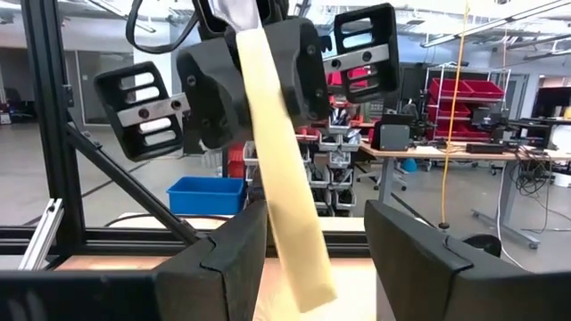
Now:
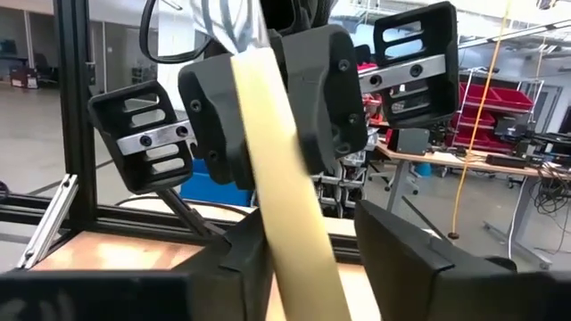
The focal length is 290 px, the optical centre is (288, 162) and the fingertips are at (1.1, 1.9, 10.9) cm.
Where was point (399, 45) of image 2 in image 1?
[353, 36]
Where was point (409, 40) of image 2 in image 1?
[361, 33]
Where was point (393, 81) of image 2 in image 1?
[349, 64]
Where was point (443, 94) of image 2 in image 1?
[389, 77]
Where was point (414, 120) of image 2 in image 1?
[367, 97]
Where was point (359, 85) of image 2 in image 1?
[324, 67]
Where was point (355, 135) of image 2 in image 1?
[320, 106]
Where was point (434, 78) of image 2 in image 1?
[381, 63]
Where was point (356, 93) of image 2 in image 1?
[320, 75]
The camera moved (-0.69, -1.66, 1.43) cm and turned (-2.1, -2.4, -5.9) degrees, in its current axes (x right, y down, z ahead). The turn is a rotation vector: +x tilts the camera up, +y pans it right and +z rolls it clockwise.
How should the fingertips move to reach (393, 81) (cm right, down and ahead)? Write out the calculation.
Same point in image 1: (349, 64)
Lens distortion: small
Without the rotation = (349, 64) rotated by (2.1, 2.4, 5.9) degrees = (373, 59)
Parallax in y = 59 − 81 = -22 px
Pixels from centre = 59 − 162 = -103 px
Depth = (focal length × move down − pixels from centre × move ahead) / parallax = (290 × (-1.66) − (-103) × 1.43) / (-22) = (-481.4 − (-147.29)) / (-22) = -334.11 / (-22) = 15.2 cm
Right of the camera = (x − centre x) × depth / focal length = (393 − 288) × 15.2 / 290 = 5.5 cm
Down from the camera = (y − centre y) × depth / focal length = (81 − 162) × 15.2 / 290 = -4.2 cm
From the fingertips = (right, down, depth) − fingertips = (5.5, -4.2, 15.2) − (1.1, 1.9, 10.9) = (4.4, -6.1, 4.3) cm
Is that point where the fingertips would close? no
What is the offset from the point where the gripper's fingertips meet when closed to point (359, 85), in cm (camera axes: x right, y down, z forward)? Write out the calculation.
Same point in image 1: (324, 67)
Lens distortion: small
Without the rotation = (324, 67) rotated by (2.1, 2.4, 5.9) degrees = (347, 59)
Parallax in y = 59 − 85 = -26 px
Pixels from centre = 59 − 162 = -103 px
Depth = (focal length × move down − pixels from centre × move ahead) / parallax = (290 × (-1.66) − (-103) × 1.43) / (-26) = (-481.4 − (-147.29)) / (-26) = -334.11 / (-26) = 12.9 cm
Right of the camera = (x − centre x) × depth / focal length = (359 − 288) × 12.9 / 290 = 3.2 cm
Down from the camera = (y − centre y) × depth / focal length = (85 − 162) × 12.9 / 290 = -3.4 cm
From the fingertips = (right, down, depth) − fingertips = (3.2, -3.4, 12.9) − (1.1, 1.9, 10.9) = (2.1, -5.3, 2.0) cm
Is that point where the fingertips would close? no
